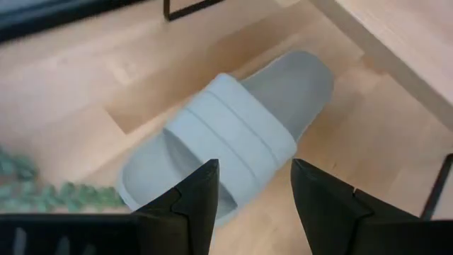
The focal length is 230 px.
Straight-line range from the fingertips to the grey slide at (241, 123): 82 millimeters.
